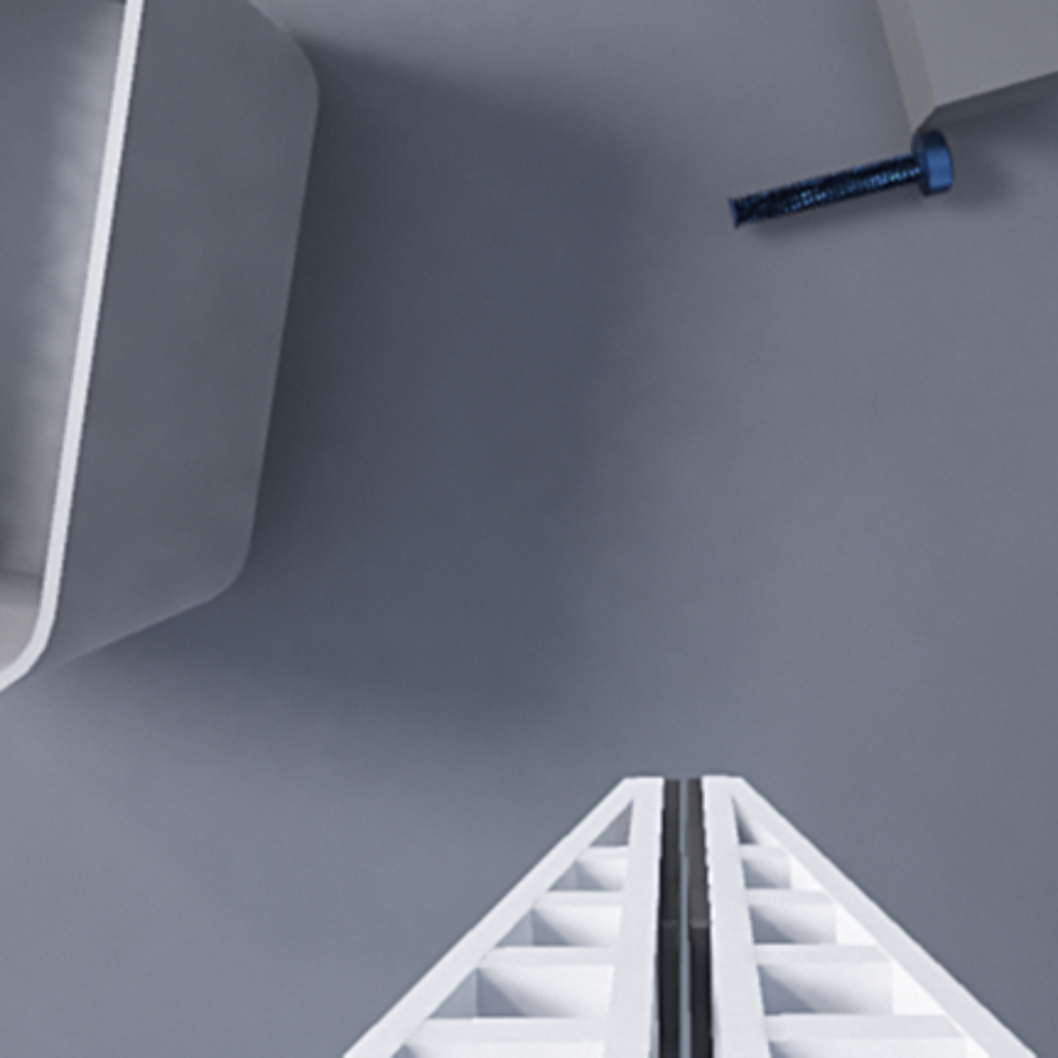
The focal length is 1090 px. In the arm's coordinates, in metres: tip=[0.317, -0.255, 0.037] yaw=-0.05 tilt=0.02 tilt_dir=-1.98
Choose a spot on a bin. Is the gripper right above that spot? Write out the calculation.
Bin: at (18, 263)
Going straight down, the gripper lands at: (685, 618)
Gap right in the image ≈ -0.163 m
Gap up in the image ≈ 0.091 m
Image right, in the arm's axes = (cos(yaw), sin(yaw)) = (cos(-0.05), sin(-0.05)) = (0.999, -0.050)
Image up, in the arm's axes = (-sin(yaw), cos(yaw)) = (0.050, 0.999)
Move = gap right × image right + gap up × image up = -0.163 × (0.999, -0.050) + 0.091 × (0.050, 0.999) = (-0.158, 0.099) m
Target = tip + move = (0.317, -0.255) + (-0.158, 0.099) = (0.159, -0.156) m
Length of the move = √((-0.158)² + 0.099²) = 0.186 m
Lined up (within 0.02 m)? 0.186 ≥ 0.02, so no
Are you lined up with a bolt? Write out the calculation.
Bolt: at (855, 182)
Going straight down, the gripper lands at: (685, 618)
Gap right in the image ≈ 0.042 m
Gap up in the image ≈ 0.106 m
Image right, in the arm's axes = (cos(yaw), sin(yaw)) = (cos(-0.05), sin(-0.05)) = (0.999, -0.050)
Image up, in the arm's axes = (-sin(yaw), cos(yaw)) = (0.050, 0.999)
Move = gap right × image right + gap up × image up = 0.042 × (0.999, -0.050) + 0.106 × (0.050, 0.999) = (0.047, 0.104) m
Target = tip + move = (0.317, -0.255) + (0.047, 0.104) = (0.364, -0.151) m
Length of the move = √(0.047² + 0.104²) = 0.114 m
Lined up (within 0.02 m)? 0.114 ≥ 0.02, so no
